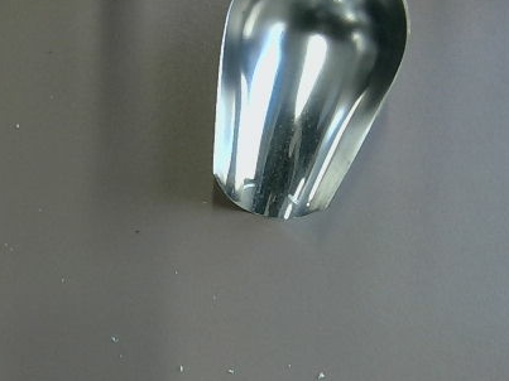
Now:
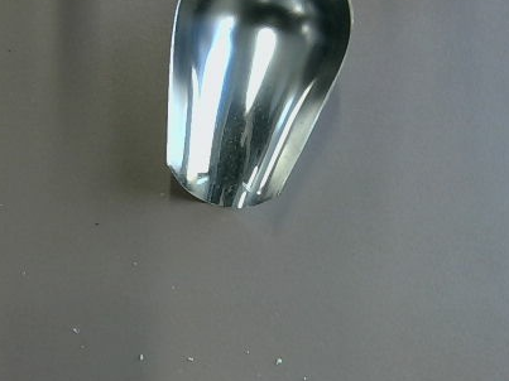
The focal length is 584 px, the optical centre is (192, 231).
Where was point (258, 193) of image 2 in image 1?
[306, 205]
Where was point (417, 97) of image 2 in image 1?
[467, 109]
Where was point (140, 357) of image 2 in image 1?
[180, 368]
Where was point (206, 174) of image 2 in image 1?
[251, 182]
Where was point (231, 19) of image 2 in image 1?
[282, 26]
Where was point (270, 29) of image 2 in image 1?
[322, 37]
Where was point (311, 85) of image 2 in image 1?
[362, 95]
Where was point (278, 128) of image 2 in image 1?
[327, 138]
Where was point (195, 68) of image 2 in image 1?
[244, 75]
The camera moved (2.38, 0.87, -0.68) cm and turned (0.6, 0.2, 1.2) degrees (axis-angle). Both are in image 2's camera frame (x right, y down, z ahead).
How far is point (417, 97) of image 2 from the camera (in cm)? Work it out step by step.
In image 1: (467, 109)
Lens distortion: small
With the camera's turn undone = (467, 109) rotated by (-0.6, -0.2, -1.2) degrees = (461, 110)
Disparity in x = 461 - 417 = 44 px
Pixels from centre = 461 - 192 = 269 px
Depth = (focal length * move right - pixels from centre * move ahead) / disparity = (584 * 2.38 - 269 * (-0.68)) / 44 = (1389.92 - (-182.92)) / 44 = 1572.84 / 44 = 35.7 cm
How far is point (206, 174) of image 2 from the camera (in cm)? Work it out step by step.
In image 1: (251, 182)
Lens distortion: small
With the camera's turn undone = (251, 182) rotated by (-0.6, -0.2, -1.2) degrees = (248, 187)
Disparity in x = 248 - 206 = 42 px
Pixels from centre = 248 - 192 = 56 px
Depth = (focal length * move right - pixels from centre * move ahead) / disparity = (584 * 2.38 - 56 * (-0.68)) / 42 = (1389.92 - (-38.08)) / 42 = 1428 / 42 = 34.0 cm
